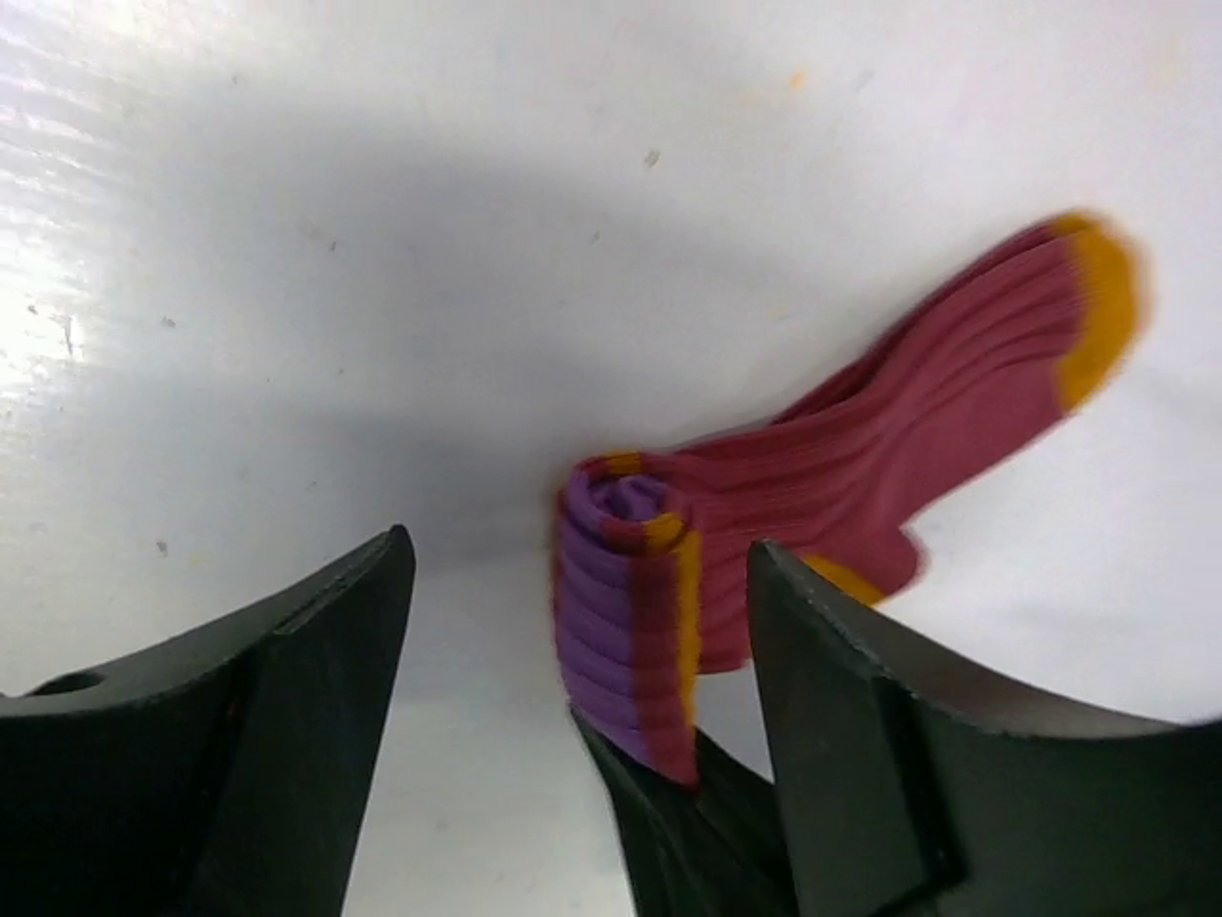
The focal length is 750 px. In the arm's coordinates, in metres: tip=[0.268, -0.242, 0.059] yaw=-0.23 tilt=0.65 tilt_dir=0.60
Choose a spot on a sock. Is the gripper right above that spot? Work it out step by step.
Sock: at (1012, 344)
Where the gripper would land: (492, 456)
Error right in the image: about 0.172 m
Error up in the image: about 0.014 m
Image right, in the arm's axes = (cos(yaw), sin(yaw)) = (cos(-0.23), sin(-0.23)) = (0.974, -0.228)
Image up, in the arm's axes = (-sin(yaw), cos(yaw)) = (0.228, 0.974)
Move = error right * image right + error up * image up = 0.172 * (0.974, -0.228) + 0.014 * (0.228, 0.974) = (0.171, -0.026) m
Target = tip + move = (0.268, -0.242) + (0.171, -0.026) = (0.439, -0.268) m
Distance to move = sqrt(0.171^2 + (-0.026)^2) = 0.173 m
Lined up (within 0.02 m)? 0.173 >= 0.02, so no
